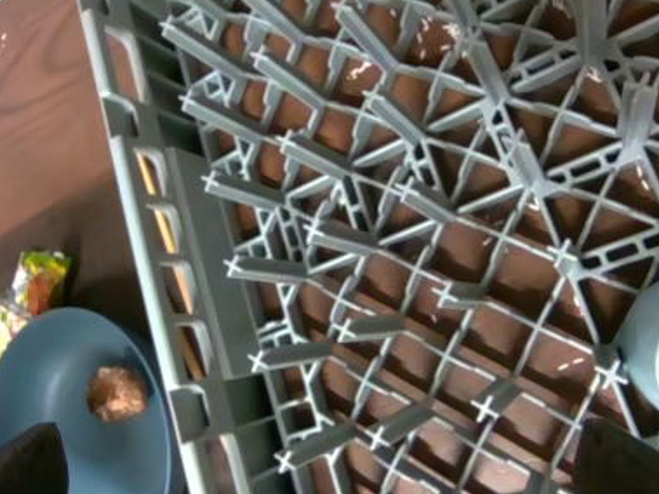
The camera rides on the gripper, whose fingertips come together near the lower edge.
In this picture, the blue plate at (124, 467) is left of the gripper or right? From what I can see, left.
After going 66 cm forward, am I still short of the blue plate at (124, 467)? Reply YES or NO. NO
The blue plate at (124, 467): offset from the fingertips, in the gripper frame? Go 16.1 cm left, 26.2 cm down and 26.6 cm forward.
